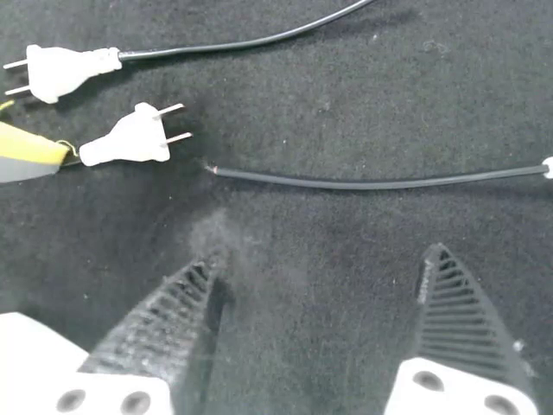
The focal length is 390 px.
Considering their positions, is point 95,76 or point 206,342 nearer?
point 206,342

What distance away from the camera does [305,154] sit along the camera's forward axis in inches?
6.56

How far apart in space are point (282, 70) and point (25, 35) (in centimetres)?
12.5

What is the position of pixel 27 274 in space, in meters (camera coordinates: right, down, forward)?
(-0.108, 0.032, 0.174)

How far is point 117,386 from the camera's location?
0.246 ft

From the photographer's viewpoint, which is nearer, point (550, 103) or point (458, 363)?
point (458, 363)

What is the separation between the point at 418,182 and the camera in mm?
160

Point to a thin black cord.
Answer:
(381,183)

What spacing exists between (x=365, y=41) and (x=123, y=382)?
0.510 feet

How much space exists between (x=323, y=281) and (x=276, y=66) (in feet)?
0.311

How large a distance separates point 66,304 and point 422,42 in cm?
18.9

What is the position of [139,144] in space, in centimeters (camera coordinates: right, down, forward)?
(-5.6, -2.4, 16.5)

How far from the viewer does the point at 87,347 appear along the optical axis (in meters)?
0.168

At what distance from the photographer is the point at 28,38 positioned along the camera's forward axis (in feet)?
0.611

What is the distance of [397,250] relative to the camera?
6.23 inches

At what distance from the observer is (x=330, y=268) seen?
160 millimetres

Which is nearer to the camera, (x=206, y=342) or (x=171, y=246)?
(x=206, y=342)

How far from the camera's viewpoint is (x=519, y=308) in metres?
0.151
